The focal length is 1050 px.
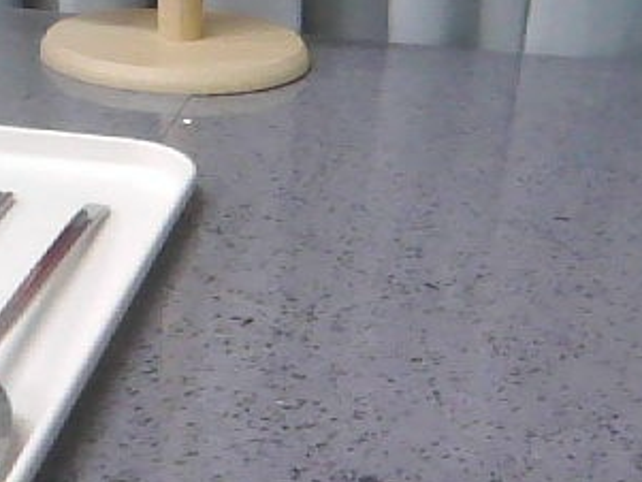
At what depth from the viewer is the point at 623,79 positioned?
63.3cm

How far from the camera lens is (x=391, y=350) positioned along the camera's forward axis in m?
0.315

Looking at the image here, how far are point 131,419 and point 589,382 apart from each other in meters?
0.132

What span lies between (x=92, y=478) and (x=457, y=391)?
0.105m

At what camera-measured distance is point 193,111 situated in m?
0.522

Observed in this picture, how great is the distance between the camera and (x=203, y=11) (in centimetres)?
67.1

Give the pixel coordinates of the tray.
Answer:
(131, 250)

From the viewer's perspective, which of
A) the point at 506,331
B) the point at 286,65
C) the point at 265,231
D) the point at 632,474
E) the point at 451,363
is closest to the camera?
the point at 632,474

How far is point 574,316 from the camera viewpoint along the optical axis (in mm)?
343

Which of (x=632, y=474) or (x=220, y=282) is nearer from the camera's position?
(x=632, y=474)

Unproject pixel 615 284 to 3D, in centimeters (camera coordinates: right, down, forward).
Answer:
(10.4, 1.5, 36.9)

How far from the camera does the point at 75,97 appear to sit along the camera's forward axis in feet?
1.742

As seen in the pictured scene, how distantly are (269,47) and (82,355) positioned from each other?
1.169 ft

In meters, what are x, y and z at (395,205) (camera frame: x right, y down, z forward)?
(0.030, -0.014, 0.424)

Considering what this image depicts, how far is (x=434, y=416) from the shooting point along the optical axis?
28.3 centimetres

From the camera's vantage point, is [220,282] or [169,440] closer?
[169,440]

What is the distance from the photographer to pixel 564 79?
2.045ft

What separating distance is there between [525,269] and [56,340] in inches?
6.56
